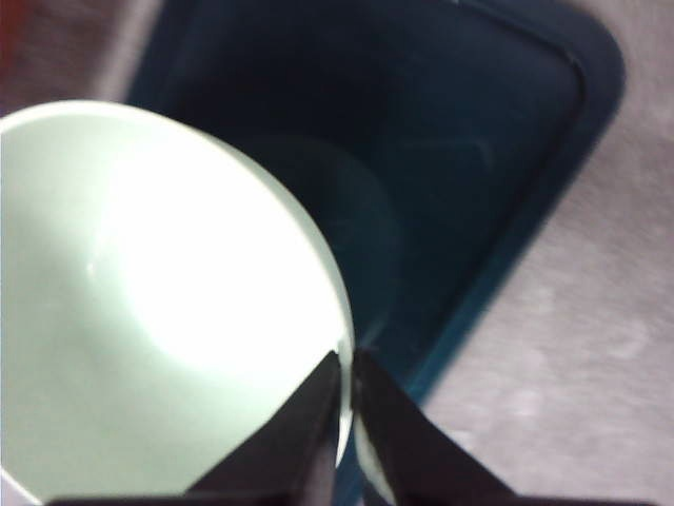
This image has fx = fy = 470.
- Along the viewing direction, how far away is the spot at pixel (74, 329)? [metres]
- 0.166 metres from the camera.
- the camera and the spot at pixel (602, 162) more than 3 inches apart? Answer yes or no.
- Yes.
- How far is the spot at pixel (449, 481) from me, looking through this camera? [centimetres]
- Its depth is about 6.9 centimetres.
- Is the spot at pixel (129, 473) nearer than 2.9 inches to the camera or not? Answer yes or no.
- No.
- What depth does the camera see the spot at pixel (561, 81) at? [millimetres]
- 155 millimetres from the camera.
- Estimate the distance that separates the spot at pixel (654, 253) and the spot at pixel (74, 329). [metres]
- The distance is about 0.201 metres.
